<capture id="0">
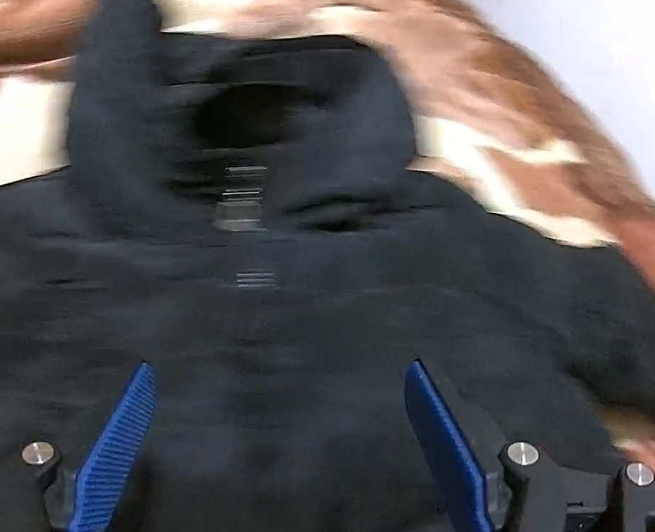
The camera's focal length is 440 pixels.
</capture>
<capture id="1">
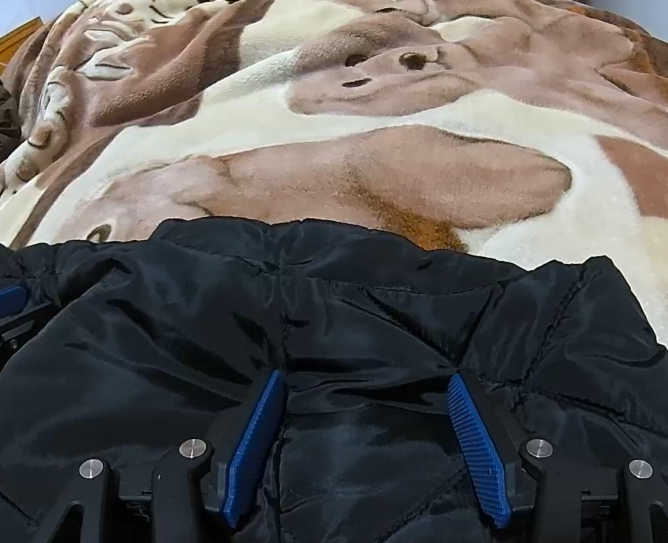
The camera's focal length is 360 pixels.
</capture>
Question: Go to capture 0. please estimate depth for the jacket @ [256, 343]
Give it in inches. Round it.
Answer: Approximately 8 inches.

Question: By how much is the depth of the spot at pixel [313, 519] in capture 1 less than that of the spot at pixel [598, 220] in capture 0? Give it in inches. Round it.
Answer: 15 inches.

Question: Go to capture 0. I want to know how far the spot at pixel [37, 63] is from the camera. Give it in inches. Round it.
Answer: Approximately 14 inches.

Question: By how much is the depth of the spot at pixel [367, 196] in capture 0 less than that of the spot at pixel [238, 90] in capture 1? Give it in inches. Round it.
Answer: 4 inches.

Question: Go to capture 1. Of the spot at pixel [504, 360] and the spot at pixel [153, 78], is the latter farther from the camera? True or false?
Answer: True.

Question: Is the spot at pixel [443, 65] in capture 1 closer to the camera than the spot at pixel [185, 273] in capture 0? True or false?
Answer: False.

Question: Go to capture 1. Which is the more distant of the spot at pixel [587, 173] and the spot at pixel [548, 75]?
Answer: The spot at pixel [548, 75].

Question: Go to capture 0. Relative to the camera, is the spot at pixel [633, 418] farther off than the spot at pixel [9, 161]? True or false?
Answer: True.

